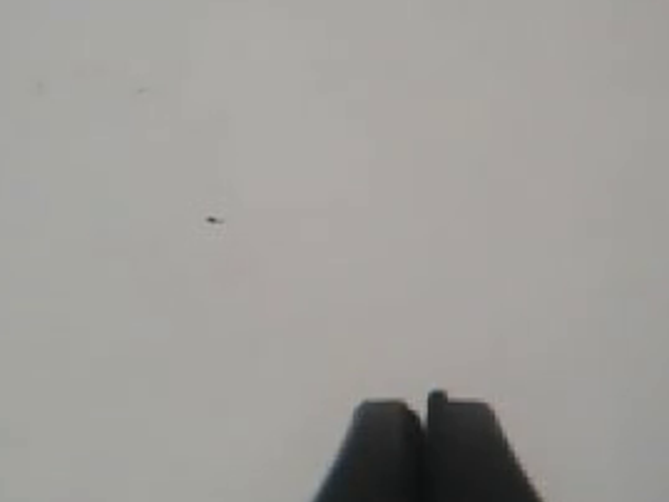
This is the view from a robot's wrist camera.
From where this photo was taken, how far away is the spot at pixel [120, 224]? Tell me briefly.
The spot at pixel [120, 224] sits 29.3 cm from the camera.
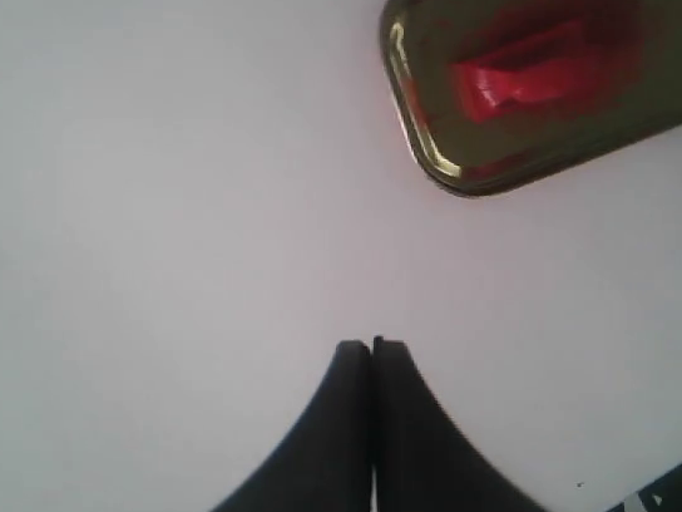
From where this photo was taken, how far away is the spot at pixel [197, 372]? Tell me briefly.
The spot at pixel [197, 372] sits 25.0 cm from the camera.
